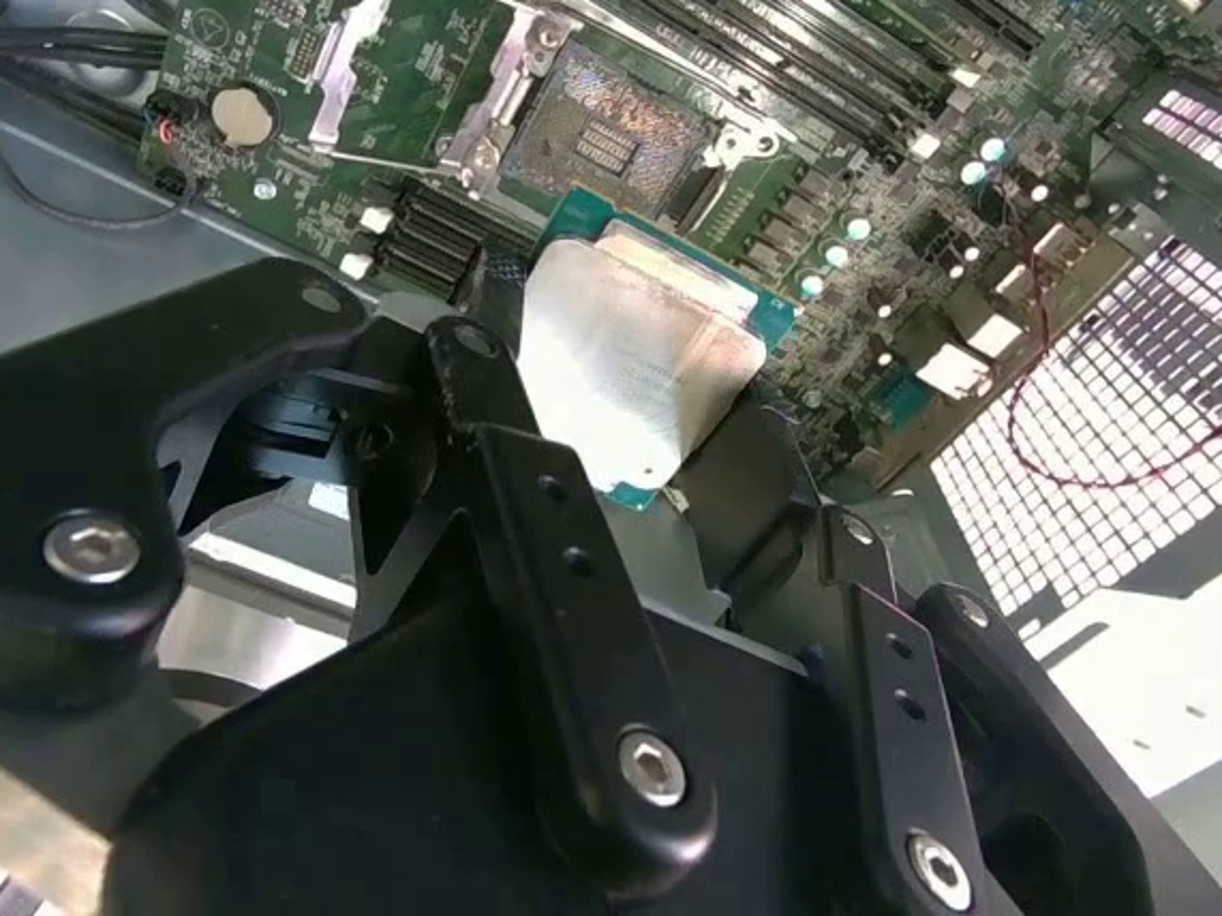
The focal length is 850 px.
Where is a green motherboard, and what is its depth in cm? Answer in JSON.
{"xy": [857, 90], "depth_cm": 27.8}
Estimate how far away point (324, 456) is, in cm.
10.3
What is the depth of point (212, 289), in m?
0.094
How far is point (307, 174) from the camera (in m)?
0.302
